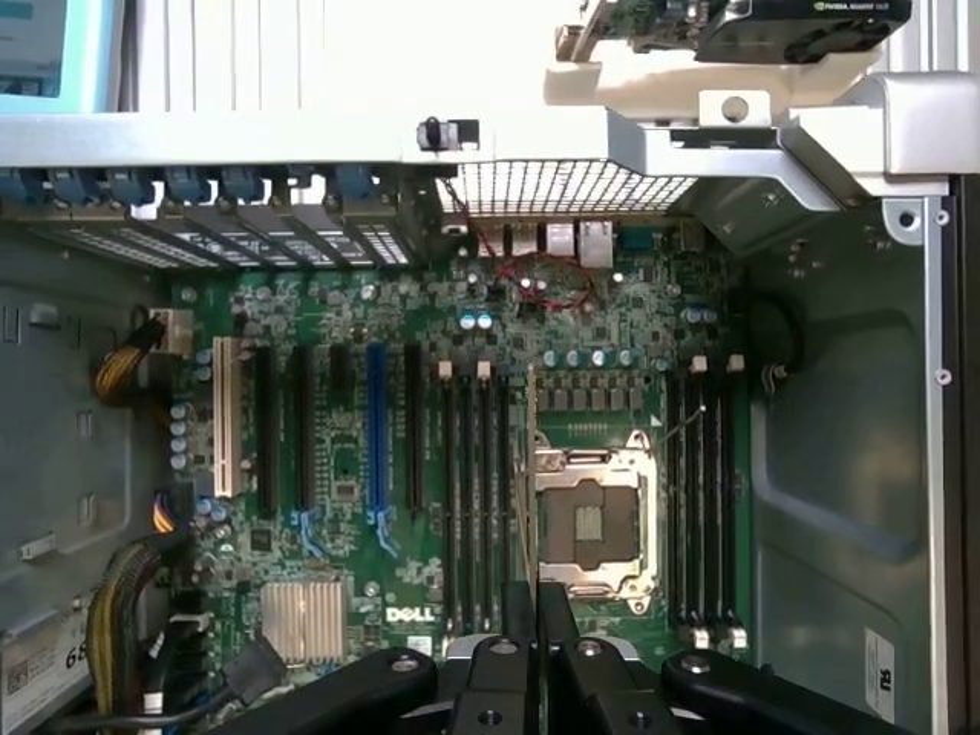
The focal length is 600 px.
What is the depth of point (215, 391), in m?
0.32
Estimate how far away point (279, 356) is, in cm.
33.7
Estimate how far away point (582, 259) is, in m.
0.31
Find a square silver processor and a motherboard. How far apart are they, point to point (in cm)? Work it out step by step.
Square silver processor: at (597, 493), depth ≈ 33.6 cm
Motherboard: at (400, 443), depth ≈ 33.8 cm
Gap across the image ≈ 11.4 cm
Depth gap = 33.8 − 33.6 = 0.2 cm
Straight-line distance = √(gap across the image² + depth gap²) = √(11.4² + 0.2²) = 11.4 cm
